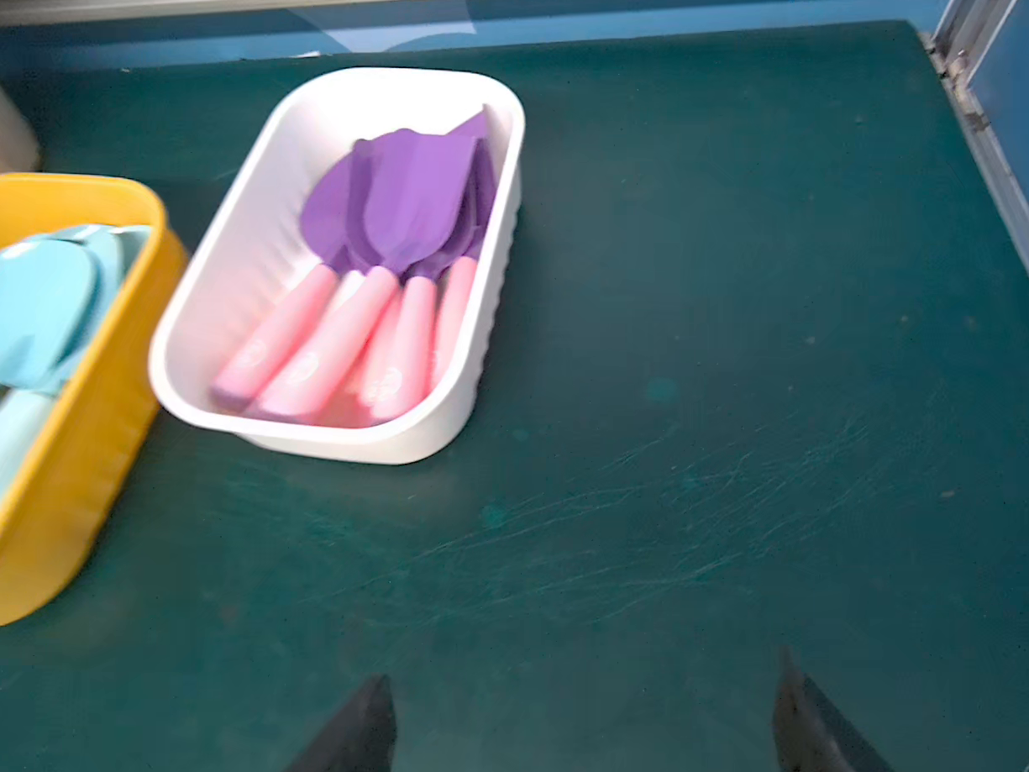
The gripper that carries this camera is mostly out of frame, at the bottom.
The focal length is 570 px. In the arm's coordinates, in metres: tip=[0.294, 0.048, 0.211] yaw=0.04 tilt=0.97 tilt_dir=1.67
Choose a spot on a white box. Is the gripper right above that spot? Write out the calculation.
White box: pixel (250, 257)
Spot straight below the gripper: (608, 727)
Gap right in the image ≈ -0.219 m
Gap up in the image ≈ 0.237 m
Image right, in the arm's axes = (cos(yaw), sin(yaw)) = (cos(0.04), sin(0.04)) = (0.999, 0.040)
Image up, in the arm's axes = (-sin(yaw), cos(yaw)) = (-0.040, 0.999)
Move = gap right * image right + gap up * image up = -0.219 * (0.999, 0.040) + 0.237 * (-0.040, 0.999) = (-0.228, 0.228) m
New position = tip + move = (0.294, 0.048) + (-0.228, 0.228) = (0.066, 0.276) m
Length of the move = sqrt((-0.228)^2 + 0.228^2) = 0.322 m
Lined up (within 0.02 m)? 0.322 >= 0.02, so no
